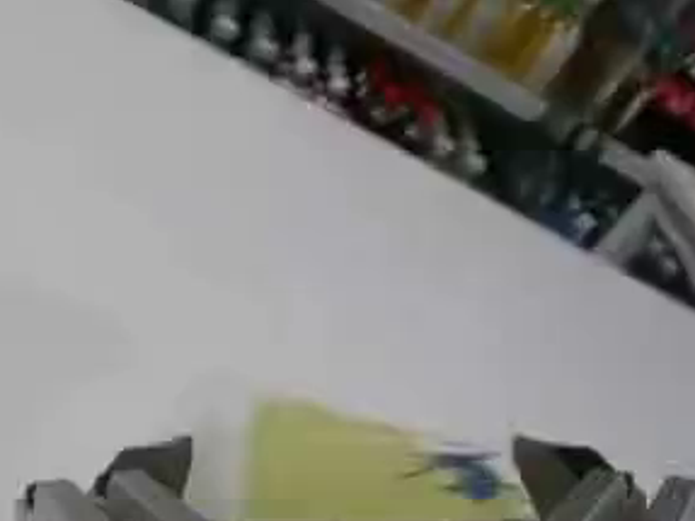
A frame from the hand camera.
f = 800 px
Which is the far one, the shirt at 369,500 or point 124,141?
Point 124,141
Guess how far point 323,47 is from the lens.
144.2 centimetres
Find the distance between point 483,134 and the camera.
153.4 centimetres
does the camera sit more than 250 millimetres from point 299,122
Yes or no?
Yes
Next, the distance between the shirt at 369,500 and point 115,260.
15.3 centimetres
